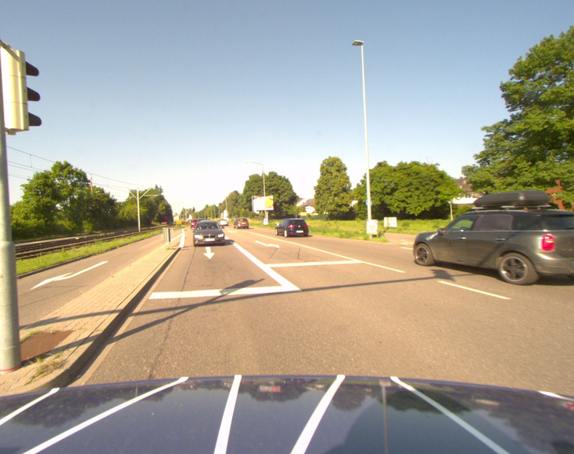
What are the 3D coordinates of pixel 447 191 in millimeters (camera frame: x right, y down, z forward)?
(21604, -4969, 46851)

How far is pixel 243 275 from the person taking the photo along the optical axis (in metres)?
8.89

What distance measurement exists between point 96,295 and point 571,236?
9.12 meters

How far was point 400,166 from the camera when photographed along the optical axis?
181ft

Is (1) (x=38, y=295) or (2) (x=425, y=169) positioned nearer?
(1) (x=38, y=295)

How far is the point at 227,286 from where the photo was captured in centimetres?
734

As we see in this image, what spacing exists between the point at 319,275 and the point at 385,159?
189 feet

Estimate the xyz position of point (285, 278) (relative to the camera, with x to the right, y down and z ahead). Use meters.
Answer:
(-0.15, 1.37, 8.26)

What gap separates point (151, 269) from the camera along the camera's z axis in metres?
9.13

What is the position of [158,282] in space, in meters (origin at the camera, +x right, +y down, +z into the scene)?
(-3.52, 1.50, 7.75)

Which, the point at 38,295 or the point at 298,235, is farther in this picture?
the point at 298,235

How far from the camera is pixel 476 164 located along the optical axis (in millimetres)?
45680

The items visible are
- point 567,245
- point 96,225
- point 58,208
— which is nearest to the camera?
point 567,245

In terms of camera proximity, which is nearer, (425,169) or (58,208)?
(58,208)

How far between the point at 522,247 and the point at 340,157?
68.8m

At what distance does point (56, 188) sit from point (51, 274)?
138ft

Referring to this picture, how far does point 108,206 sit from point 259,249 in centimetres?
5293

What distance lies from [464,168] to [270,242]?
125 ft

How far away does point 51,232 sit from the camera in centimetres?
3752

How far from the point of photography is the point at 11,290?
7093mm

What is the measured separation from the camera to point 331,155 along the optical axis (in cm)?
7321

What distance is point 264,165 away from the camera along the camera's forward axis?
153 ft

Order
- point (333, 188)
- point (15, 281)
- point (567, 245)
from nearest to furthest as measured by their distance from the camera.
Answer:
point (567, 245) → point (15, 281) → point (333, 188)
